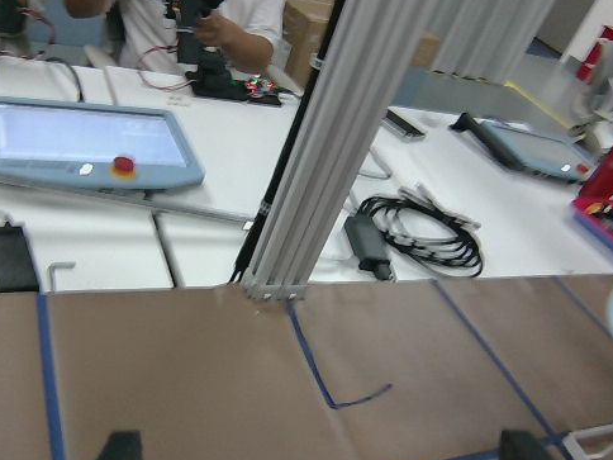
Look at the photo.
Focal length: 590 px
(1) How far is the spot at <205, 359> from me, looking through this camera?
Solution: 21.7 in.
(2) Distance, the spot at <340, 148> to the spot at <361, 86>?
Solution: 2.4 in.
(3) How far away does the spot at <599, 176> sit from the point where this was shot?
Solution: 53.4 in.
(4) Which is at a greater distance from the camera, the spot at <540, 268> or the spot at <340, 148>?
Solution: The spot at <540, 268>.
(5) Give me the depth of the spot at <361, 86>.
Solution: 19.2 in.
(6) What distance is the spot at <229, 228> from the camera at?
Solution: 33.4 in.
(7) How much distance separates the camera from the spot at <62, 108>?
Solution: 35.0 in.
